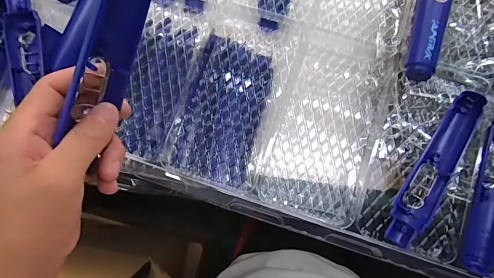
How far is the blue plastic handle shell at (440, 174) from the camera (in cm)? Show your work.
Edges: (473, 92), (396, 245)
Actual span ≈ 17.8 cm
Span in pixels = √((473 - 396)² + (245 - 92)²) = 171 px
Focal length ≈ 320 px
Depth = focal length · actual span / span in pixels = 320 · 17.8 / 171 = 33.3 cm
